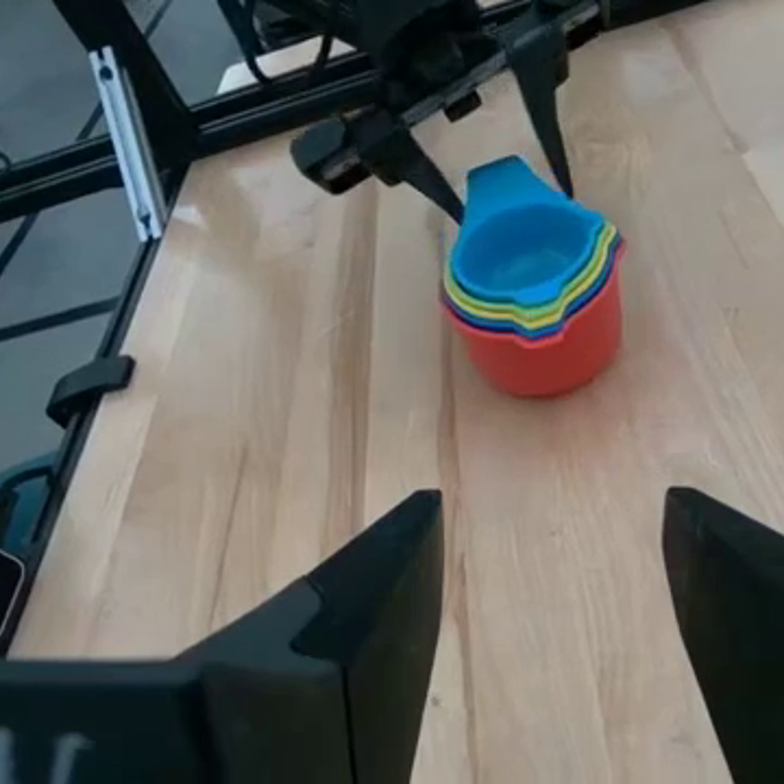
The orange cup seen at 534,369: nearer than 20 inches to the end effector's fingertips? Yes.
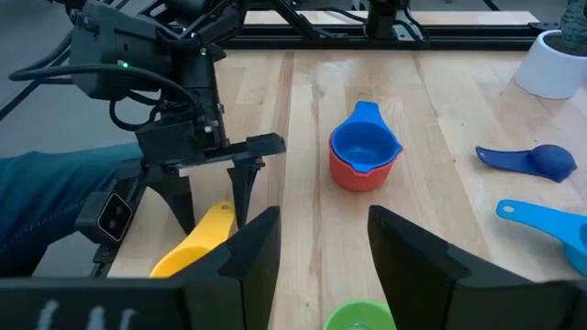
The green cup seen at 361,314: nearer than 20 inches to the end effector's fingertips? Yes.
